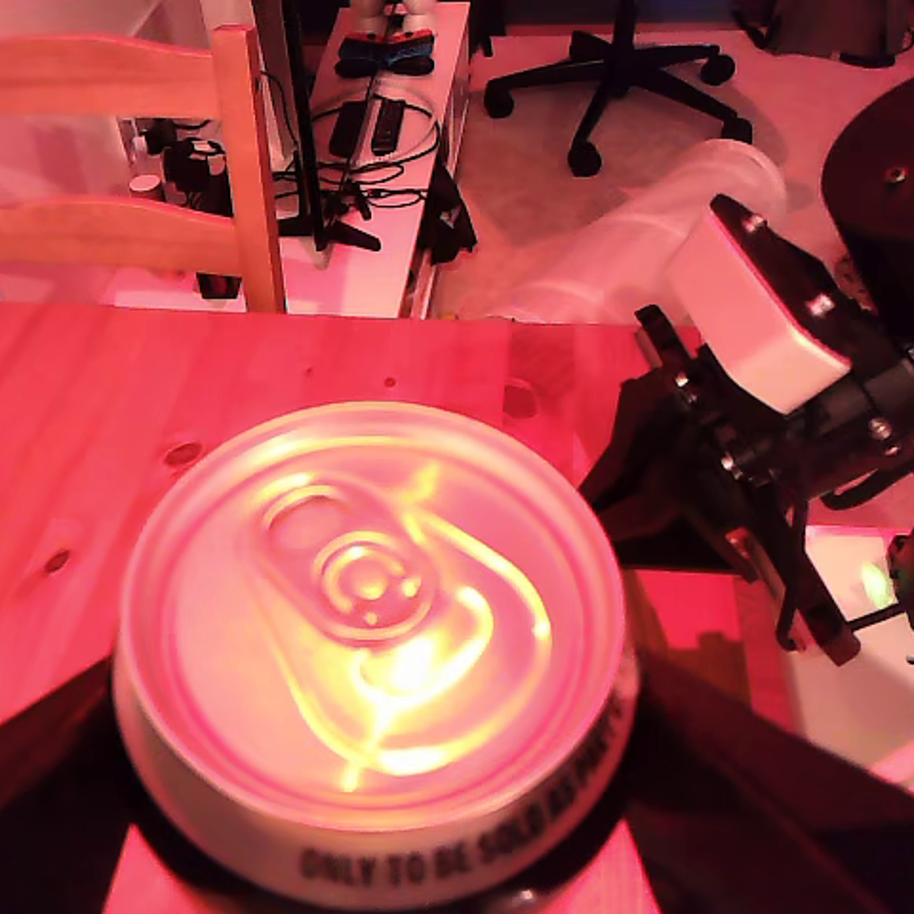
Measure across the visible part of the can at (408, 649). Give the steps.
True size ≈ 5.5 cm
Edges: (114, 700), (623, 613)
Apparent size = √((623 − 114)² + (700 − 613)²) = 516 px
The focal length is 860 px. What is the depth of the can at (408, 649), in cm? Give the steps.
Depth = focal length × true size / apparent size = 860 × 5.5 / 516 = 9.2 cm
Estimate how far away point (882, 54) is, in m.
2.300
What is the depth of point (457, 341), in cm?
64.1
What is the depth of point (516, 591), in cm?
9.3
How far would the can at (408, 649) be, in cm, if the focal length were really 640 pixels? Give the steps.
Depth = focal length × true size / apparent size = 640 × 5.5 / 516 = 6.8 cm
